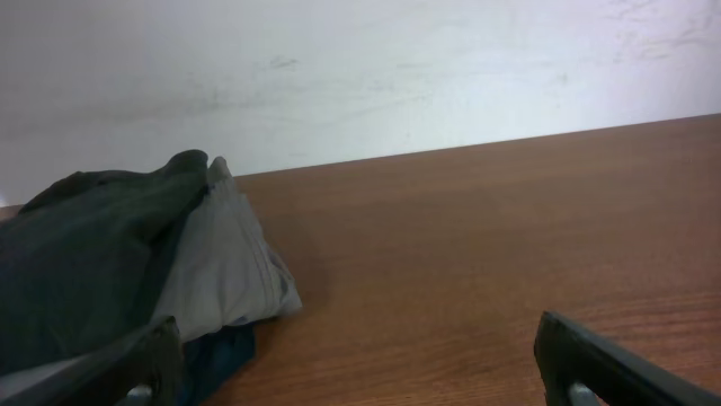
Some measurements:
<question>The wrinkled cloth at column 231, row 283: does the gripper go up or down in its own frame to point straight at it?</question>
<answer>To aim directly at the wrinkled cloth at column 231, row 283, the end effector must shift, in its own frame, down.</answer>
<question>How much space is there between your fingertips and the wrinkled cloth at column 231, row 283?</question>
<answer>The wrinkled cloth at column 231, row 283 lies roughly 20.0cm from the fingertips.</answer>
